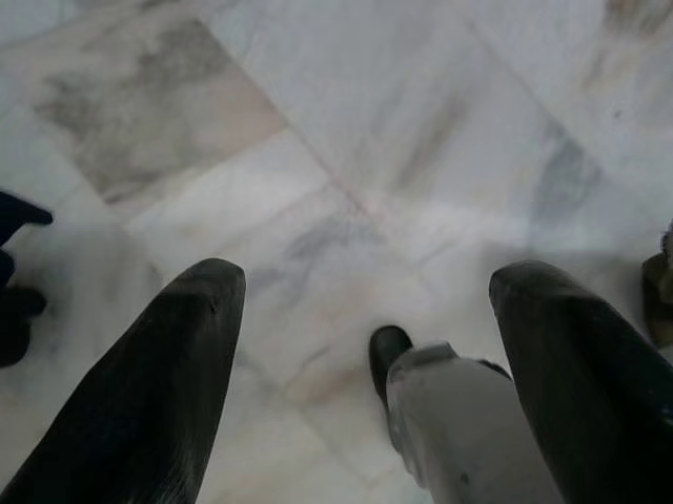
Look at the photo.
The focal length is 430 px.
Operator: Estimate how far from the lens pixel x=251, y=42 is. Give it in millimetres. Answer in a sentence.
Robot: The range from the camera to pixel x=251, y=42 is 684 millimeters.
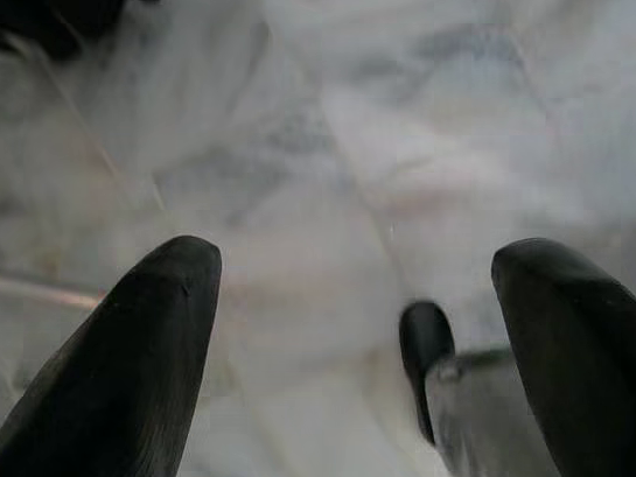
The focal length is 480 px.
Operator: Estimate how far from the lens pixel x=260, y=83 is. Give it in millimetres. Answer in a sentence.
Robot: The range from the camera to pixel x=260, y=83 is 667 millimeters.
